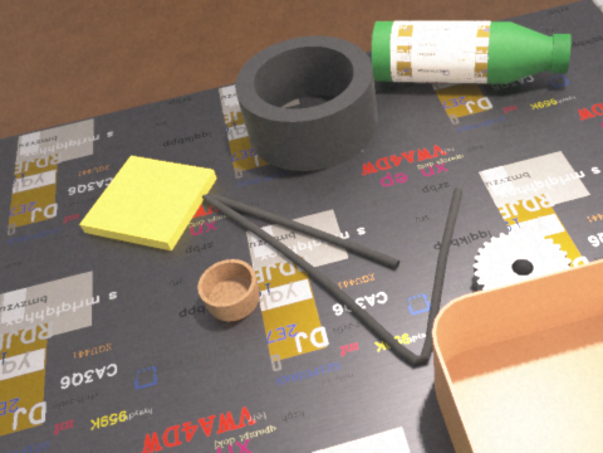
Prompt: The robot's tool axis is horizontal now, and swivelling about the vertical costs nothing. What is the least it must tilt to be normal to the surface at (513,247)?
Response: 90°

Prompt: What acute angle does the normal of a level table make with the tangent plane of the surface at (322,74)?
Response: 0°

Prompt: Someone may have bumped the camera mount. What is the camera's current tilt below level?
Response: 47°

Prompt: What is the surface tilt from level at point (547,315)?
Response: 90°

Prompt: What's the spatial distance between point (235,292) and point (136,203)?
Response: 11.6 cm

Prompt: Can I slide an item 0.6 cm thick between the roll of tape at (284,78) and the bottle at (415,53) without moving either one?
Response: Yep

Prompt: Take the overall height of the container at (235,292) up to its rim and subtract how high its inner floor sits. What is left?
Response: 1.5 cm

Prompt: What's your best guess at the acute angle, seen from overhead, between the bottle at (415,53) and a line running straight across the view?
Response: 13°

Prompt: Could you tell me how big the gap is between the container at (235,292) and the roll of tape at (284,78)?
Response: 10.2 cm

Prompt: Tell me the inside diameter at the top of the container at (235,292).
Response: 3.2 cm

